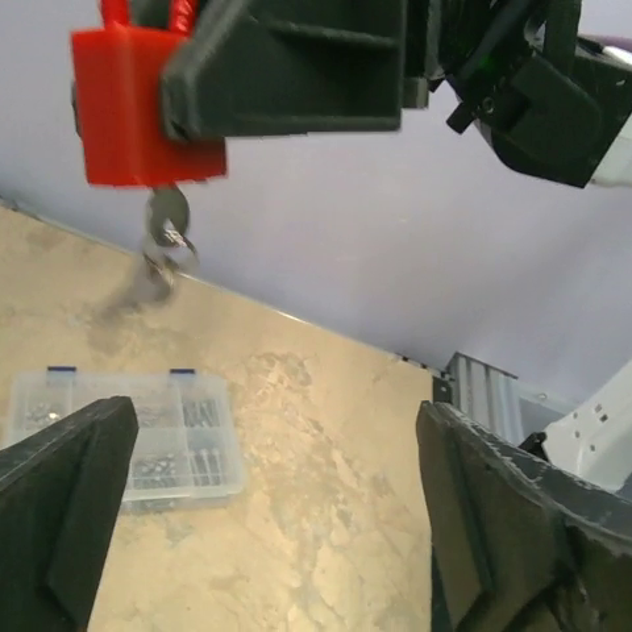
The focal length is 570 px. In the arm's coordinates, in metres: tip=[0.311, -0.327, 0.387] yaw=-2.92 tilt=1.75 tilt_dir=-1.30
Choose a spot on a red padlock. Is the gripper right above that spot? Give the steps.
Red padlock: pixel (121, 52)
Where the gripper would land: below the image
Gap right in the image ≈ -0.049 m
Gap up in the image ≈ 0.013 m
Image right, in the arm's axes = (cos(yaw), sin(yaw)) = (cos(-2.92), sin(-2.92)) = (-0.976, -0.220)
Image up, in the arm's axes = (-sin(yaw), cos(yaw)) = (0.220, -0.976)
Move = gap right * image right + gap up * image up = -0.049 * (-0.976, -0.220) + 0.013 * (0.220, -0.976) = (0.051, -0.002) m
Target = tip + move = (0.311, -0.327) + (0.051, -0.002) = (0.362, -0.329) m
Distance to move = sqrt(0.051^2 + (-0.002)^2) = 0.051 m
Lined up (within 0.02 m)? 0.051 >= 0.02, so no
